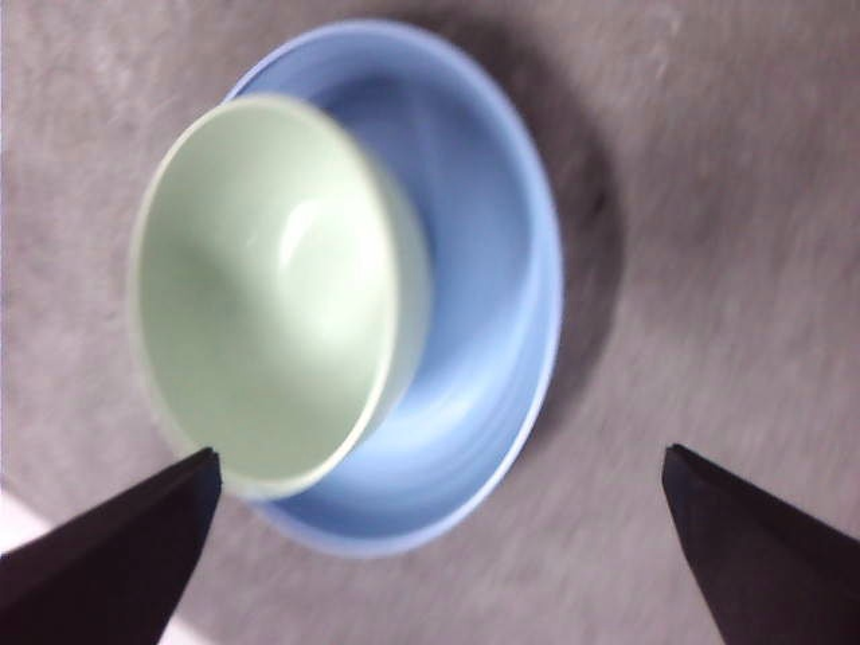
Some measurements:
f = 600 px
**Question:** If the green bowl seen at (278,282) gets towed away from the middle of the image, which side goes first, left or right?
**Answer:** left

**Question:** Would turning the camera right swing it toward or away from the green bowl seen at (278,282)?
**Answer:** away from

